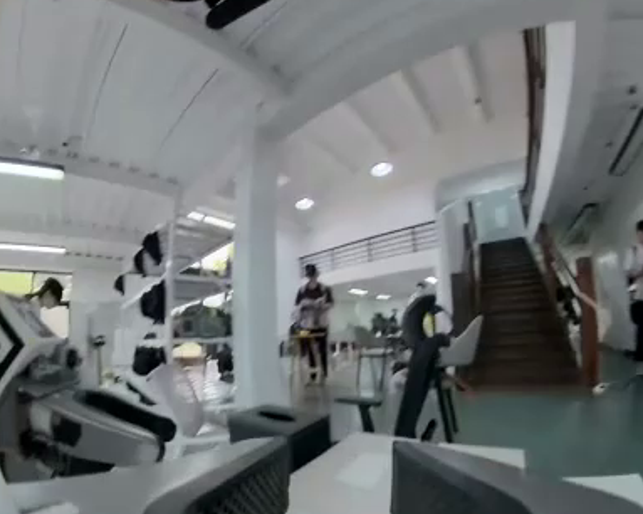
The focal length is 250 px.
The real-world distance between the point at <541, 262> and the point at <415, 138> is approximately 454 centimeters.
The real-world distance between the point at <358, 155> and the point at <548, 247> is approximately 536 centimeters.
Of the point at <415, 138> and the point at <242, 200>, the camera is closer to the point at <242, 200>.
